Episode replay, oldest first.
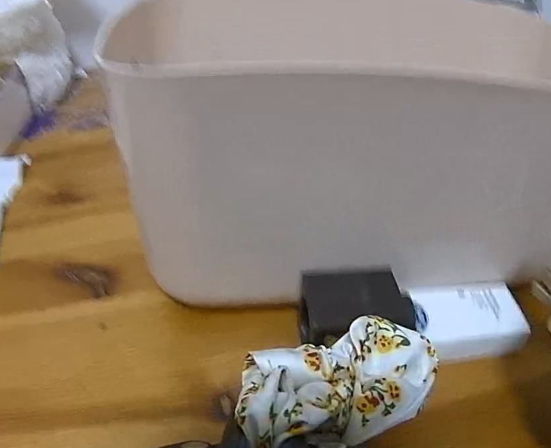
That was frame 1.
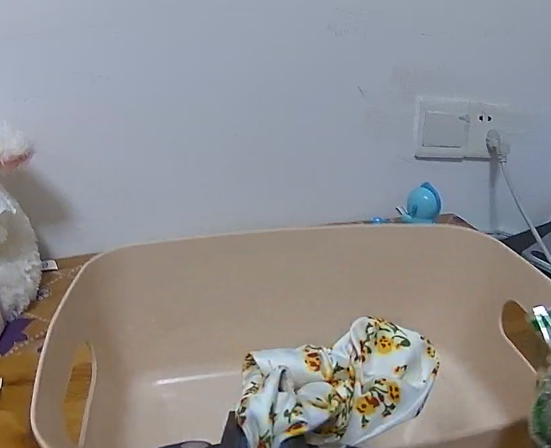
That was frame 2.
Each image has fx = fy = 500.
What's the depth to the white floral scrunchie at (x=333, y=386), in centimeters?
14
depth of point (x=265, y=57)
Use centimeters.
59
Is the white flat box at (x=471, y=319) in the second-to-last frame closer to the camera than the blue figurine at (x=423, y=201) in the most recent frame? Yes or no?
Yes.
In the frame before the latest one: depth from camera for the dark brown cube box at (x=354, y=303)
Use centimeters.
20
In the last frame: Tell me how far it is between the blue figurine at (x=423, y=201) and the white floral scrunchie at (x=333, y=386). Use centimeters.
53
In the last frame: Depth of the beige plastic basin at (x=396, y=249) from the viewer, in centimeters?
38
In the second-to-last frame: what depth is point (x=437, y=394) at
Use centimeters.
20
